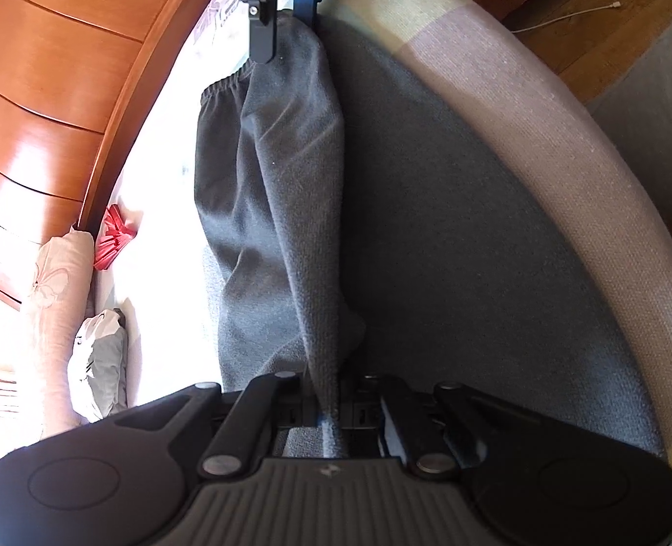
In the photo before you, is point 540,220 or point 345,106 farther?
point 345,106

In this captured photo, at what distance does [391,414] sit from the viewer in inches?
3.26

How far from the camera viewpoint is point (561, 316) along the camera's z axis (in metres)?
0.113

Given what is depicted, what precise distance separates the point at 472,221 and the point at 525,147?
0.041 m

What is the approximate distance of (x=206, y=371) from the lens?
0.975ft

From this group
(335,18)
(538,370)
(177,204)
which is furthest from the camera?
(177,204)

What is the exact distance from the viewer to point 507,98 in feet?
0.458

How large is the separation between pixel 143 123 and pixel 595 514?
0.867 meters

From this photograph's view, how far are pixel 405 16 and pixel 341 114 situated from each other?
0.284ft

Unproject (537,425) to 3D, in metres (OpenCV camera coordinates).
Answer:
(0.046, 0.034, 0.068)

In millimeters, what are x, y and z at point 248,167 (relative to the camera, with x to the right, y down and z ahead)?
(-57, -68, 226)

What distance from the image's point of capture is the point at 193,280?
33.5 cm

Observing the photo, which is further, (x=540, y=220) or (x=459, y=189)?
(x=459, y=189)

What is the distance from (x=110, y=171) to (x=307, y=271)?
2.811 feet

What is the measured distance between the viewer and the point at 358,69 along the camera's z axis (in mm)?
201

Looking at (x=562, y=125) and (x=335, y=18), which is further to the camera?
(x=335, y=18)

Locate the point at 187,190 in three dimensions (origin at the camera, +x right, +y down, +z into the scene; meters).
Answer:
(-0.168, -0.093, 0.383)

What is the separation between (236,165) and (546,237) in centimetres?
20.6

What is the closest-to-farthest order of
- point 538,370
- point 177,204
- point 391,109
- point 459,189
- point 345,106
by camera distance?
point 538,370, point 459,189, point 391,109, point 345,106, point 177,204

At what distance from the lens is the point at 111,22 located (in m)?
0.461

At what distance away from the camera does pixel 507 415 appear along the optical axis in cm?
7.7

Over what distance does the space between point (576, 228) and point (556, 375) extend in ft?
0.180

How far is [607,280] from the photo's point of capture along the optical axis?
10.6cm
